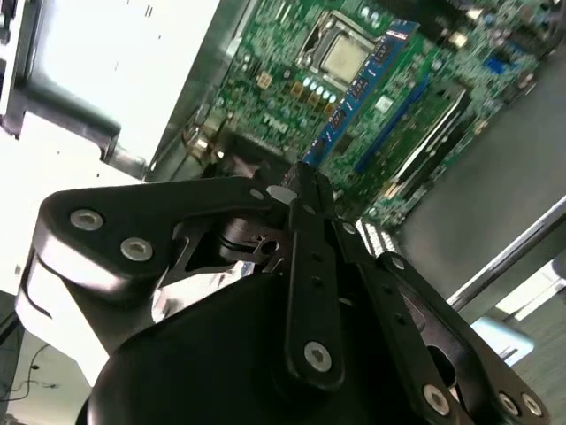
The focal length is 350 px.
Okay, the surface at (x=259, y=248) versus the surface at (x=248, y=328): which one's closer to the camera?
The surface at (x=248, y=328).
Need to know if the surface at (x=550, y=135) is further from the camera than the surface at (x=398, y=301).
yes
How far away from the viewer does the surface at (x=367, y=262) sit?
Depth: 4.5 inches.
